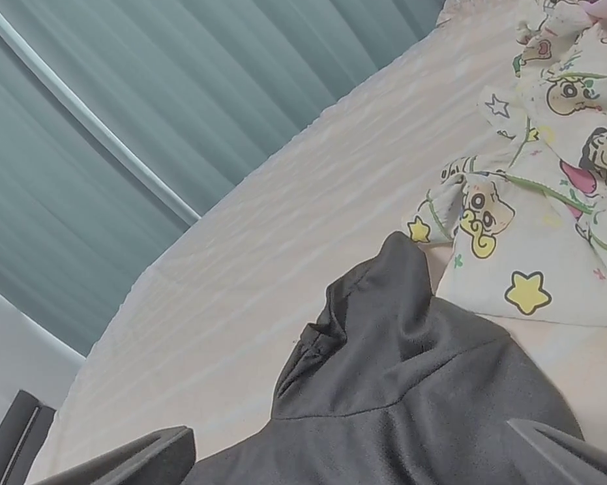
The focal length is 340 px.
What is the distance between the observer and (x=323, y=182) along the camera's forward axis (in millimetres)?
536

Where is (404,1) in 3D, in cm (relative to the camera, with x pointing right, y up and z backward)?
(37.8, 96.4, -114.7)

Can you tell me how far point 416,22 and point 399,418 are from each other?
1.482 metres

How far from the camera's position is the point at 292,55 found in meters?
1.264

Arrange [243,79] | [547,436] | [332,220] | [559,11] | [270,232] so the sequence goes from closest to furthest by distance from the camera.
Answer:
1. [547,436]
2. [559,11]
3. [332,220]
4. [270,232]
5. [243,79]

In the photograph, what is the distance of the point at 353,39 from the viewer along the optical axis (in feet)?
4.023

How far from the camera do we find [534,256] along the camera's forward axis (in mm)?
147

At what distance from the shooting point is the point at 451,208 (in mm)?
201

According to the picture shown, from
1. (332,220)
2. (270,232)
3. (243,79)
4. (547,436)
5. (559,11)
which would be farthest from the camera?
(243,79)

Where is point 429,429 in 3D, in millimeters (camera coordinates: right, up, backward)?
(53, -80, -125)

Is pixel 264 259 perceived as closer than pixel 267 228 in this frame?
Yes

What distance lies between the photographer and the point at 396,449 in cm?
13.7

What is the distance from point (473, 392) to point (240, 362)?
0.252 metres

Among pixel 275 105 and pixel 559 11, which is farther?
pixel 275 105

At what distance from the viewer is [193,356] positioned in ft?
1.376

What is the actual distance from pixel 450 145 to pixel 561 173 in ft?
0.617

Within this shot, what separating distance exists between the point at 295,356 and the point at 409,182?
0.701 feet

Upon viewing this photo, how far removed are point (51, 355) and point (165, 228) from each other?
141.6cm

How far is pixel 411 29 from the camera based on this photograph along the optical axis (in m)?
1.199

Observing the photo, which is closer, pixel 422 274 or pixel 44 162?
pixel 422 274

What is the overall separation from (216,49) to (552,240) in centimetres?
142.8

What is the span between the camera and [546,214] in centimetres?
15.4

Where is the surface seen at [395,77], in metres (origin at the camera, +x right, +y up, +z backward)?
(0.209, 0.391, -0.735)
